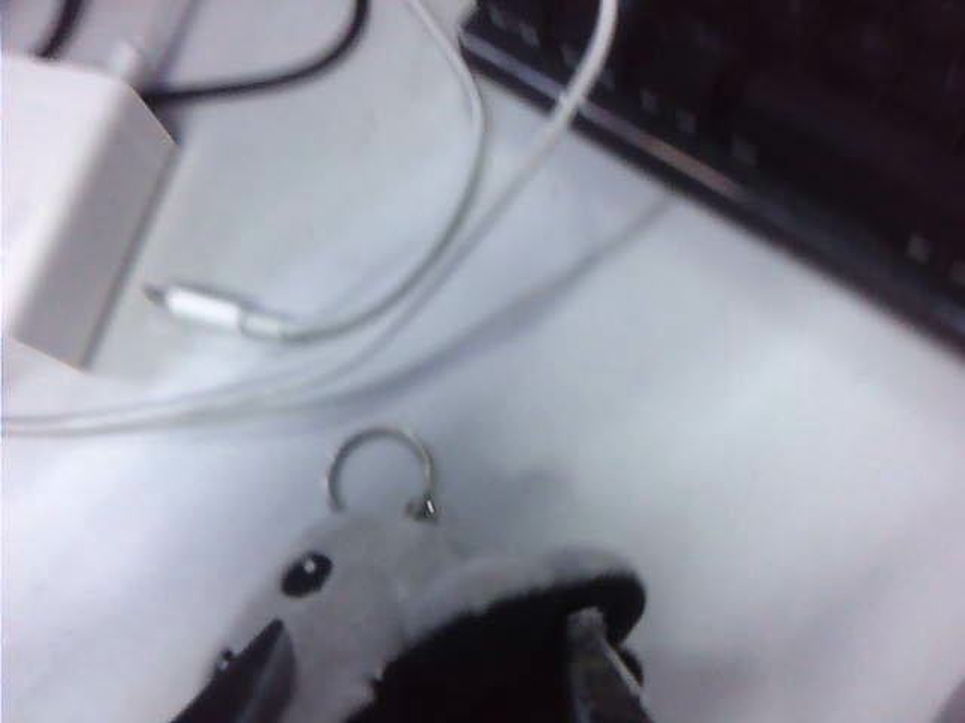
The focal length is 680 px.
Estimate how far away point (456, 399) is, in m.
0.169
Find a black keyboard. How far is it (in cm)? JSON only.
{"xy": [808, 116], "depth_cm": 15.0}
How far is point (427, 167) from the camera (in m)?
0.188
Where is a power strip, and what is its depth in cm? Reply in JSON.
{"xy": [88, 151], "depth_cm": 15.7}
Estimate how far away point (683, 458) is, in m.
0.163
